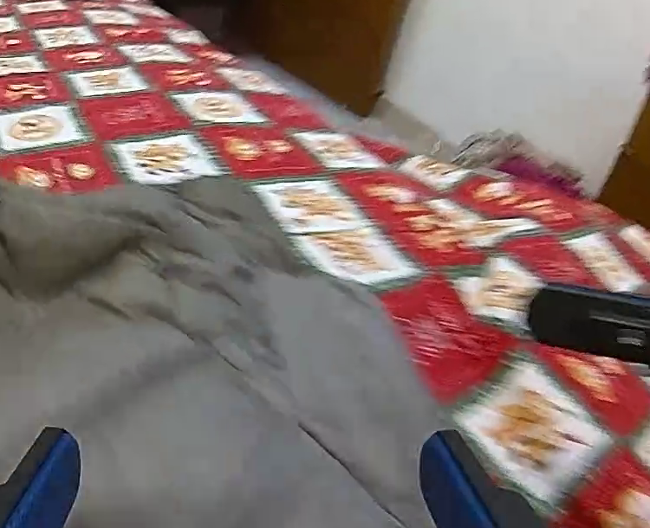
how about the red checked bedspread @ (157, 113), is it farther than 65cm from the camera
nope
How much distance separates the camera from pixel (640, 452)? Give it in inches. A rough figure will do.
The z-distance from the camera to pixel (640, 452) is 12in.
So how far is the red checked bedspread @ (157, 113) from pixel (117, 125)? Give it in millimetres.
The direct distance between the red checked bedspread @ (157, 113) and pixel (117, 125) works out to 51mm.
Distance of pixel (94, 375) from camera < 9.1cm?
nope
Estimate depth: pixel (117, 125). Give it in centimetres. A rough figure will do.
Pixel (117, 125) has a depth from the camera of 46cm.
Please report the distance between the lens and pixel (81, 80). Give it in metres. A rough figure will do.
In camera coordinates, pixel (81, 80) has a depth of 0.53m.
